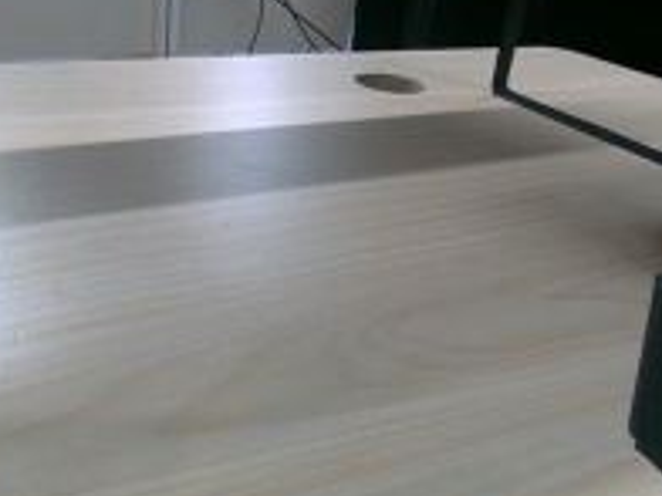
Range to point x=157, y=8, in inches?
That's 55.7 in.
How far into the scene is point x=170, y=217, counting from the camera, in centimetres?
32.5 cm from the camera.
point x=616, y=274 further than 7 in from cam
yes
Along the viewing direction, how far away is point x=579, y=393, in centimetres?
Around 25.2 cm.
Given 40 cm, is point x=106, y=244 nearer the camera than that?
yes
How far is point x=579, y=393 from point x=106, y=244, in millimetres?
About 186 mm apart.
